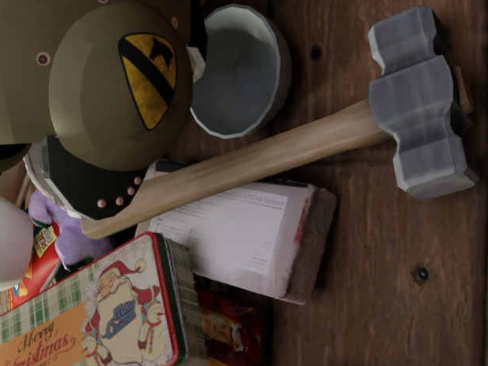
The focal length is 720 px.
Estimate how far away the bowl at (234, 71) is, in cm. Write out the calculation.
Edge pixels: (240, 4), (240, 137)
Physical span ≈ 10.9 cm
Span in pixels = 137 − 4 = 133 px
Depth = focal length × physical span ÷ span in pixels = 720 × 10.9 ÷ 133 = 59.0 cm
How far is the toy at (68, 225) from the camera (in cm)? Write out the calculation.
Edge pixels: (30, 196), (109, 251)
Physical span ≈ 9.6 cm
Span in pixels = √((109 − 30)² + (251 − 196)²) = 96 px
Depth = focal length × physical span ÷ span in pixels = 720 × 9.6 ÷ 96 = 72.0 cm
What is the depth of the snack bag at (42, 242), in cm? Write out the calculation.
Edge pixels: (38, 190), (12, 308)
Physical span ≈ 13.4 cm
Span in pixels = √((38 − 12)² + (308 − 190)²) = 121 px
Depth = focal length × physical span ÷ span in pixels = 720 × 13.4 ÷ 121 = 79.7 cm
